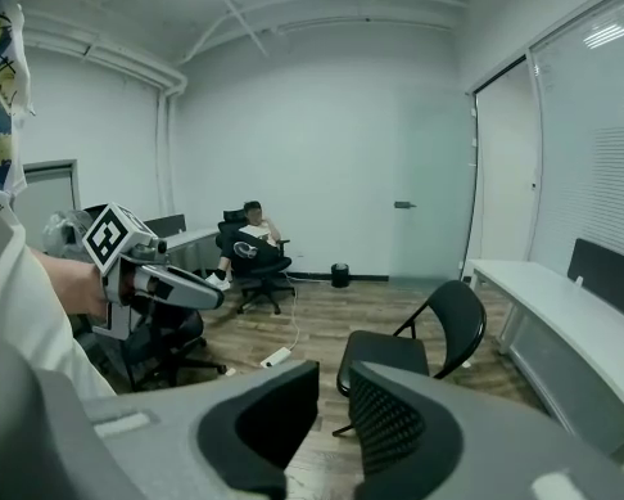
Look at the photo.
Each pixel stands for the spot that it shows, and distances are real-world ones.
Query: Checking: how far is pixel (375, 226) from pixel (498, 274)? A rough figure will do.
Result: 5 ft
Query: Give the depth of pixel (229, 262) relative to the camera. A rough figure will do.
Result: 5 ft
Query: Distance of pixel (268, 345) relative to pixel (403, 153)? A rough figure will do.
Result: 7 ft
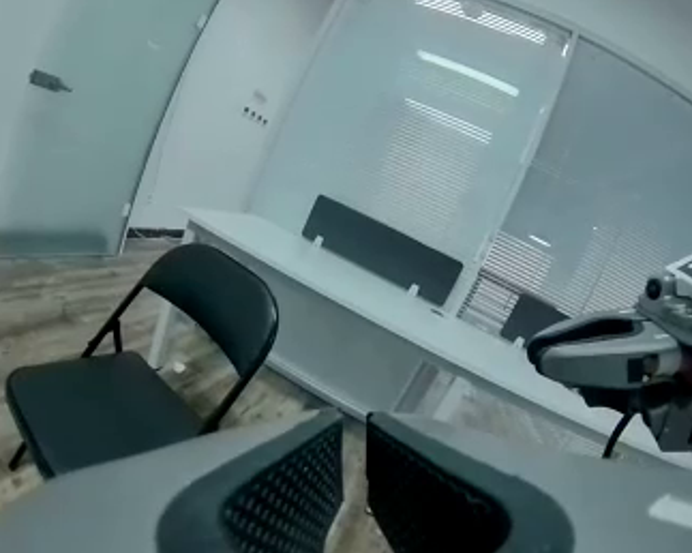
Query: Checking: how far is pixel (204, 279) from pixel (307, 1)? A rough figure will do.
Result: 12 ft
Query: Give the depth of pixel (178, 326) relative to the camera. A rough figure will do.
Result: 6 ft
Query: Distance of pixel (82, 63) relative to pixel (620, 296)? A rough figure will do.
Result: 10 ft
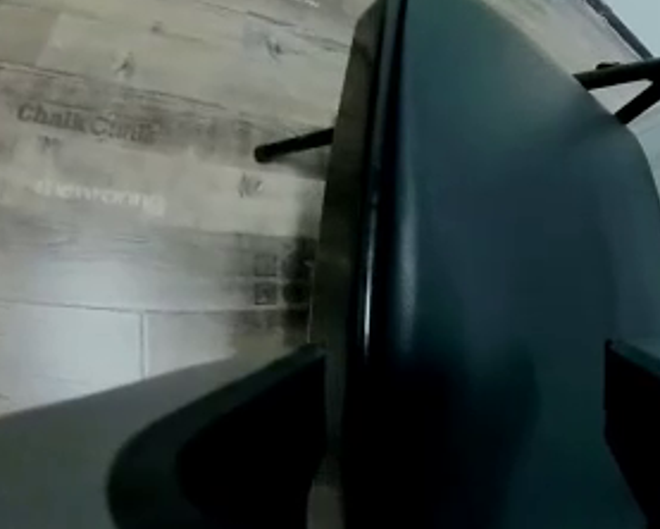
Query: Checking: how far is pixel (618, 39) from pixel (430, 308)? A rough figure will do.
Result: 9 ft
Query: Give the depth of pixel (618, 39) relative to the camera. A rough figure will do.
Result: 5 ft
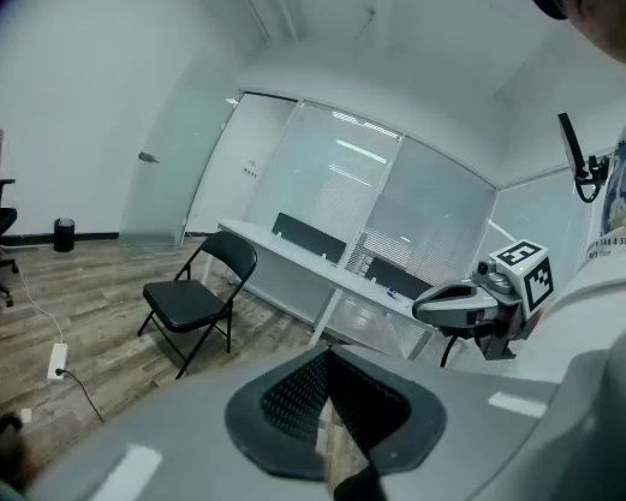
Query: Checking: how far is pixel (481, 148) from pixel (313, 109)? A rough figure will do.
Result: 7 ft
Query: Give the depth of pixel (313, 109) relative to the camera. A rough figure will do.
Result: 6 ft
